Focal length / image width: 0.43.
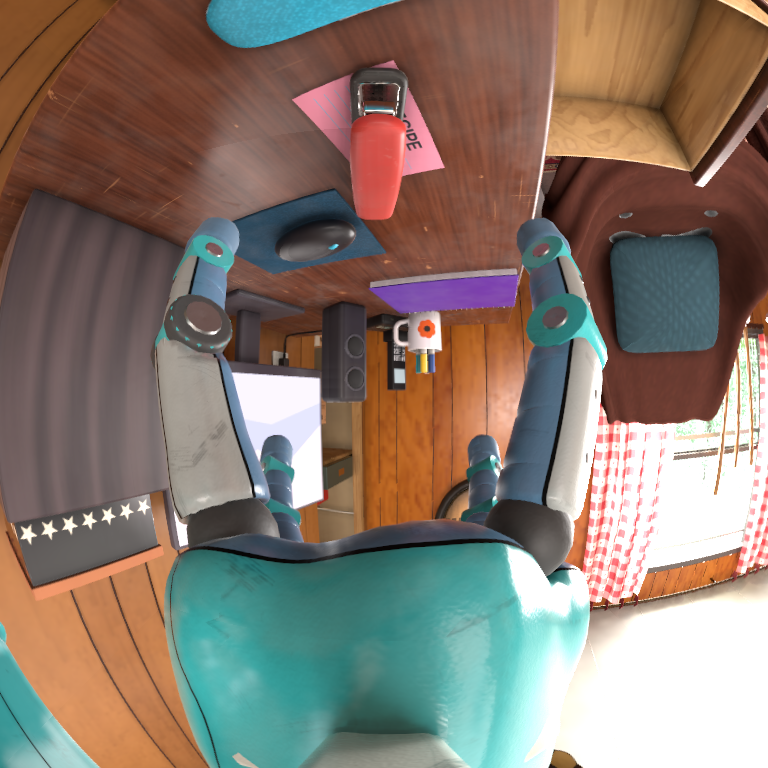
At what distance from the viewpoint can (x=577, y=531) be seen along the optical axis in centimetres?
141.8

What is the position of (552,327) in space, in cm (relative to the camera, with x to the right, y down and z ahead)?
(3.4, -1.1, 5.9)

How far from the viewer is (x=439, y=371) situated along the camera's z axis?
66.52 inches

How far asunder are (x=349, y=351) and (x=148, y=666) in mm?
910

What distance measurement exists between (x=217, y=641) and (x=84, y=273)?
0.395 meters

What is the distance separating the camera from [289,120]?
7.27 inches

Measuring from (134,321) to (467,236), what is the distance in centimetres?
43.2

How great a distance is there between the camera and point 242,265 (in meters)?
0.464

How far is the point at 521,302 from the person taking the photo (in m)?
1.564

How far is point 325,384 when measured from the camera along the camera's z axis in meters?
0.714

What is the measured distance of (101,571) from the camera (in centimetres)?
24.1

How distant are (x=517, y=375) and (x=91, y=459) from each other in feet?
5.423

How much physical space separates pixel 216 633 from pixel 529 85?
28.5 cm

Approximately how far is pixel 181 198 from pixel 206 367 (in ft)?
1.105

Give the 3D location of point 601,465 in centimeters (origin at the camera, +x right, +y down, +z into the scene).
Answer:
(107.9, 40.4, 134.2)

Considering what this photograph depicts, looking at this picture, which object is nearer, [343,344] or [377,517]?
[343,344]

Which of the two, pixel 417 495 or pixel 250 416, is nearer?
pixel 250 416

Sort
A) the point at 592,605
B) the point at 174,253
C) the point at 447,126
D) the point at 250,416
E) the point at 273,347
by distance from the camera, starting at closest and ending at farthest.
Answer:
the point at 447,126
the point at 174,253
the point at 250,416
the point at 273,347
the point at 592,605

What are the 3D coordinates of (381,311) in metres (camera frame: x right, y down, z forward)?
(-0.006, -0.178, 0.791)

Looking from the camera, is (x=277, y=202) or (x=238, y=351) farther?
(x=238, y=351)

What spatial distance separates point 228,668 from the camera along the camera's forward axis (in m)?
0.025

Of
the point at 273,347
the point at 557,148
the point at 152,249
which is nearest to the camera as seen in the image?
the point at 557,148

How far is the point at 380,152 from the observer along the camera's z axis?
0.538 ft
